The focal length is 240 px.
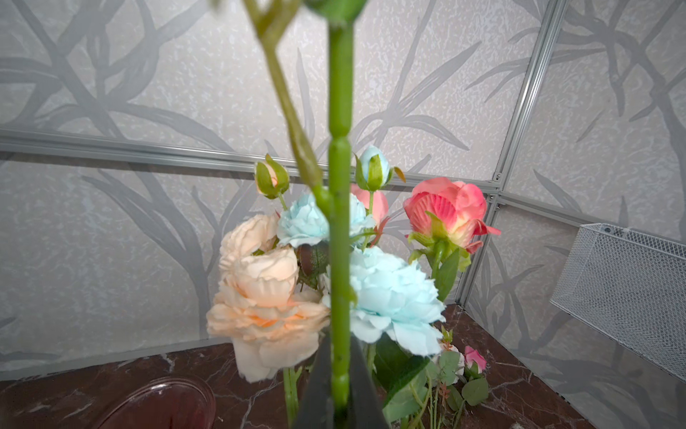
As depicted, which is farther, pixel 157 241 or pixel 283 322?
pixel 157 241

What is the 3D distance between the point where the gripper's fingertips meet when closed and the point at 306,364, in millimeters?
85

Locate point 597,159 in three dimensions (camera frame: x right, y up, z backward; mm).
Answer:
(599, 119, -561)

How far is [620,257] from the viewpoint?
503 mm

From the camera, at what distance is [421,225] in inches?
8.72

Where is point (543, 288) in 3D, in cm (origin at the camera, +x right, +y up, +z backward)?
(55.0, -18.9, -65.2)

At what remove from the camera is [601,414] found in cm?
54.6

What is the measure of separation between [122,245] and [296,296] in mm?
491

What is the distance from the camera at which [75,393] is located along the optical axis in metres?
0.411

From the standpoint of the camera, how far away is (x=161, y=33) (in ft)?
1.252

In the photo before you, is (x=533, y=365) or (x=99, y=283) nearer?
(x=99, y=283)

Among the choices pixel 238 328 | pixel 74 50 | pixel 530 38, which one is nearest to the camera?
pixel 238 328

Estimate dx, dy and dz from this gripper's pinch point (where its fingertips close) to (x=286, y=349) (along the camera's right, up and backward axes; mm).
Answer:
(-29, -18, -37)

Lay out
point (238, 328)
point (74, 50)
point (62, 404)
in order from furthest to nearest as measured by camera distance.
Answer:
point (62, 404) > point (74, 50) > point (238, 328)

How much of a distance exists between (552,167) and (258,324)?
32.01 inches

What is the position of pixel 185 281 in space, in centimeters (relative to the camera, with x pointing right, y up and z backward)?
(-33.5, -13.6, -51.5)

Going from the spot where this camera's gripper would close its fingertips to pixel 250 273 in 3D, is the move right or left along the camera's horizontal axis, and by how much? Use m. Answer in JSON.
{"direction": "left", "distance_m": 0.051}

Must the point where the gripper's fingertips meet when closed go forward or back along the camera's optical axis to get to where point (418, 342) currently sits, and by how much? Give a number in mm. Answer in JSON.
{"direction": "forward", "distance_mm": 30}

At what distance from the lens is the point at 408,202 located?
0.241 m

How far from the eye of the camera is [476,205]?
20.9 centimetres

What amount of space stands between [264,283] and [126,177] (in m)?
0.453

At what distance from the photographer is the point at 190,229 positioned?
0.487m

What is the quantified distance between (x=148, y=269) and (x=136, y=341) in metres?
0.163

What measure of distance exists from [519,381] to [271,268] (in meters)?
0.724

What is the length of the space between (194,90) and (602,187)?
0.882 m

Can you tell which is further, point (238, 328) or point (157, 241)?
point (157, 241)

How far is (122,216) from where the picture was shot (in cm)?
43.6
